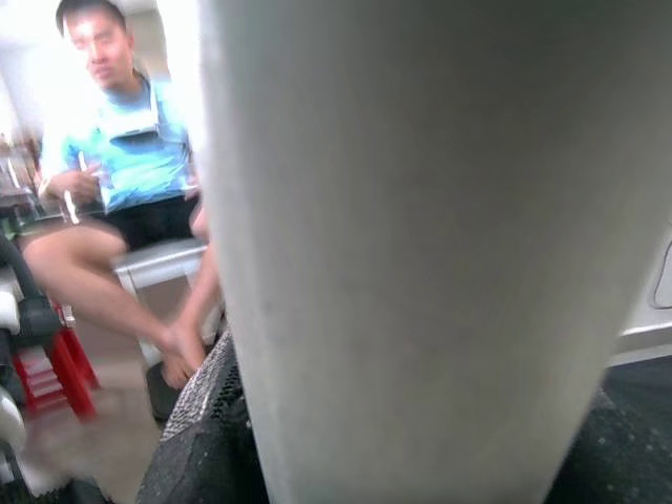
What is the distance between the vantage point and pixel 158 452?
6.1cm

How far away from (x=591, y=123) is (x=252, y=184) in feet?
0.12

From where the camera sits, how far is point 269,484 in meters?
0.07

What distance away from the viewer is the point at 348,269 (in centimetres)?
5.3

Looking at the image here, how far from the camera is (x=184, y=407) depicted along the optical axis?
66mm

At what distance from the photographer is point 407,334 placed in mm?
55

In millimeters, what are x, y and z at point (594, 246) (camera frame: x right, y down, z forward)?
(31, 0, 50)

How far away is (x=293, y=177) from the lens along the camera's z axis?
0.165 feet

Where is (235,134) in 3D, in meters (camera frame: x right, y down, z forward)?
(-0.012, -0.013, 0.051)

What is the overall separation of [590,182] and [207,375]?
0.203 ft

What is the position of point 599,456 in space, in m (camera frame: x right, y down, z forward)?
(0.040, 0.031, 0.063)

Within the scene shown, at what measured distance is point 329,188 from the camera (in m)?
0.05

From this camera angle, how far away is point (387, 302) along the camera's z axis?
54mm

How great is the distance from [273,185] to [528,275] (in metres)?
0.03

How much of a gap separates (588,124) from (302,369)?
0.151ft

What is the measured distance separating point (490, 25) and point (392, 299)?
0.104 feet

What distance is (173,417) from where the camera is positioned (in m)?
0.07

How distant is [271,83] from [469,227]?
0.090 feet
